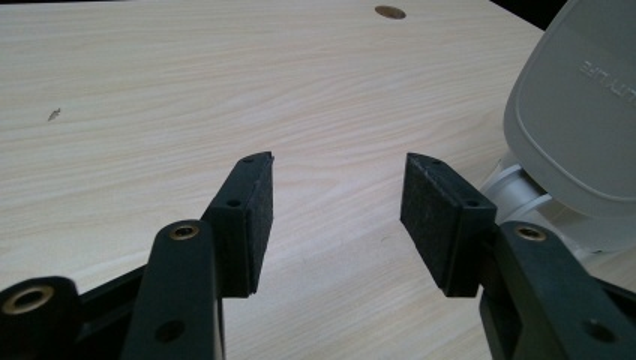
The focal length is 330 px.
Work out how far point 551,104 is from the camera's viewpoint. Answer in mm. Roughly is fine.
135
Which one is closer up, point 248,128 or point 21,189?
point 21,189
Which is closest to the camera between point 618,155 and point 372,333?
point 618,155
Please tell me whether point 270,101 or point 176,195 is farther from the camera.
point 270,101
